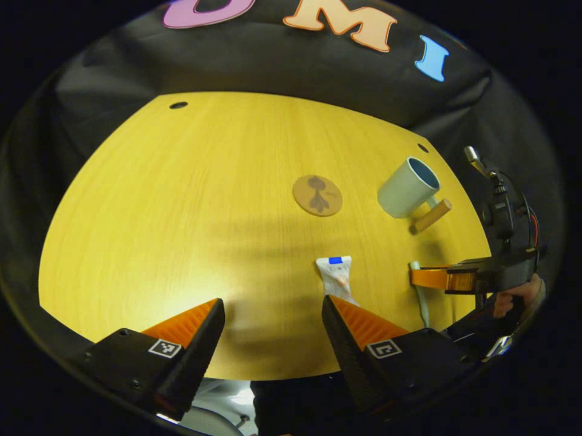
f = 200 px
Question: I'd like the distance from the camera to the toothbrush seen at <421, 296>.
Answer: Depth: 9.7 inches.

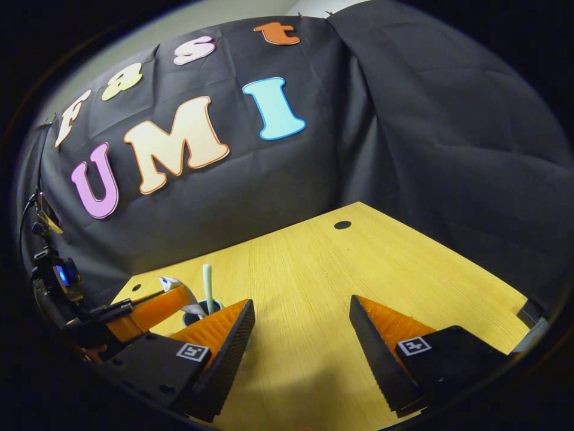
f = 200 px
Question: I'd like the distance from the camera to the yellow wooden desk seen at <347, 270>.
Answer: Depth: 14.3 inches.

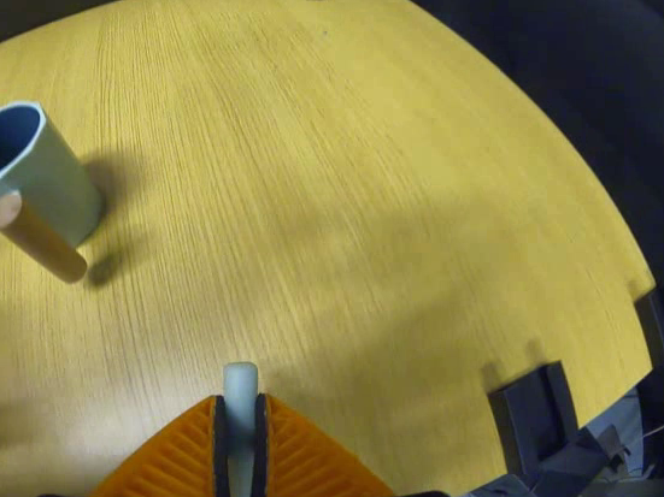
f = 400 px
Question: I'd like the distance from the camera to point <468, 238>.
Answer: Depth: 10.7 inches.

